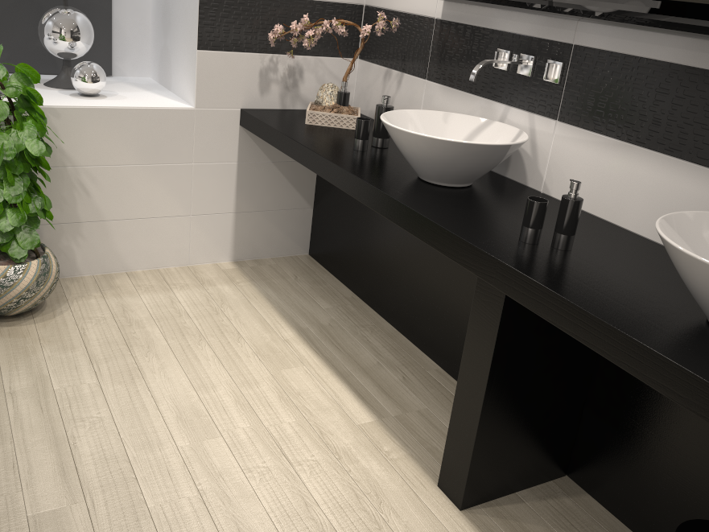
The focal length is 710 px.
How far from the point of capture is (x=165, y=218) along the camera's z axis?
3.63 m

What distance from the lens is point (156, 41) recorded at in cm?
396

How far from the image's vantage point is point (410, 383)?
9.74ft

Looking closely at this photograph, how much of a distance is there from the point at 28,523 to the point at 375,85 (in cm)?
257

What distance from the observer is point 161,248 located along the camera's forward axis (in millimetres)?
3682

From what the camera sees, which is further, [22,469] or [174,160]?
[174,160]

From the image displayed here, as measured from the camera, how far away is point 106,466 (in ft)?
7.52

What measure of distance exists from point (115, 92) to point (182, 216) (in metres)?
0.72

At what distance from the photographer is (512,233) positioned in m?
2.24

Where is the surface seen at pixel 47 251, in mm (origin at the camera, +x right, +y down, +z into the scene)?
(-1340, -64, 3108)

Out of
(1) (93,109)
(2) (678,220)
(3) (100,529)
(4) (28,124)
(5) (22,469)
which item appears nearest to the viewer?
(2) (678,220)

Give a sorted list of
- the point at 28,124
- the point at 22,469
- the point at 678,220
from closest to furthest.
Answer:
1. the point at 678,220
2. the point at 22,469
3. the point at 28,124

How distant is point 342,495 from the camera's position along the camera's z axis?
230 cm

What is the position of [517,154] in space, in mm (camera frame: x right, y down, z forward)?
(650, -447, 2839)

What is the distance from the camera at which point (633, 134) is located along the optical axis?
2355 millimetres

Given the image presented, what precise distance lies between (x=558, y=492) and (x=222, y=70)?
2414 mm

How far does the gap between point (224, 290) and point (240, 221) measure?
17.7 inches

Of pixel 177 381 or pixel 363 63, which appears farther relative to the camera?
pixel 363 63

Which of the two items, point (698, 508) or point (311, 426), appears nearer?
point (698, 508)

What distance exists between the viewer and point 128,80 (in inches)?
156

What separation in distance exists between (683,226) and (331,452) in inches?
53.3

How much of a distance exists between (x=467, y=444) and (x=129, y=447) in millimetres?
1106

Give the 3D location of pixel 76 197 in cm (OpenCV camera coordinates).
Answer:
(-132, -32, 337)
